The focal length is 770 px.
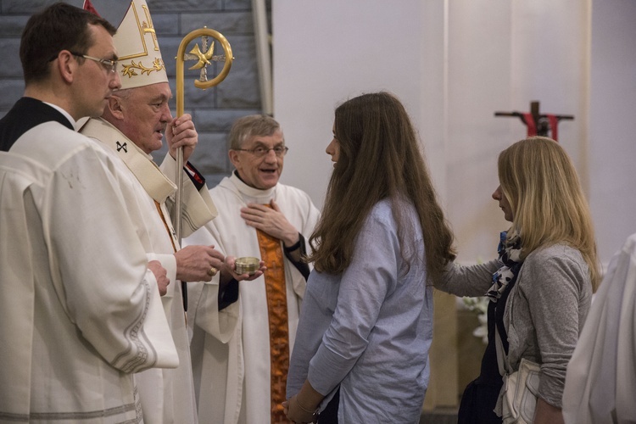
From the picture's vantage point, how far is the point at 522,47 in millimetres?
4934

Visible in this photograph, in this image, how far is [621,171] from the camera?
4.79 m

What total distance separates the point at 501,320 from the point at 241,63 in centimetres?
306

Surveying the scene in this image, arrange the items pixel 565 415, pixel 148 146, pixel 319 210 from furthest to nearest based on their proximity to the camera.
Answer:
pixel 319 210, pixel 148 146, pixel 565 415

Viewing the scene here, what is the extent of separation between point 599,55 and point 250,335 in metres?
2.90

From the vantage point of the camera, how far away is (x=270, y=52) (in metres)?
4.70

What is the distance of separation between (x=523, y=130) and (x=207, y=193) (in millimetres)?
2579

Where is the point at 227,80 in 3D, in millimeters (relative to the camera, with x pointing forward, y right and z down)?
(4816, -568, -824)

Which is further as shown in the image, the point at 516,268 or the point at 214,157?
the point at 214,157

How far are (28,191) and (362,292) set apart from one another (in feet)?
2.98

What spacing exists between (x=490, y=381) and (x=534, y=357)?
20cm

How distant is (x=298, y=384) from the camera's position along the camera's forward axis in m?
2.36

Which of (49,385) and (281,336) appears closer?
(49,385)

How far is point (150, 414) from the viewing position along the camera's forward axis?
2.19 metres

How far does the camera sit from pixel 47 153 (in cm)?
173

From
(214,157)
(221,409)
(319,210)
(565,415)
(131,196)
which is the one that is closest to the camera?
(565,415)

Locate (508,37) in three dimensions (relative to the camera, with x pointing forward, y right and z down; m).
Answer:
(4.87, 1.21, -1.11)

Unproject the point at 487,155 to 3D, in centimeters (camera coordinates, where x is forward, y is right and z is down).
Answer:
(490, 108, -36)

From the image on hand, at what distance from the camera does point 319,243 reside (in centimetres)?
229

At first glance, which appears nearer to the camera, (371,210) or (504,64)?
(371,210)

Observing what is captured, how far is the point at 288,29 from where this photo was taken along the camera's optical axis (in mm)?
4281

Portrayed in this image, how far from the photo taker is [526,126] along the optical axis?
15.9ft

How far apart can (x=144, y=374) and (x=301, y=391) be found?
46 cm
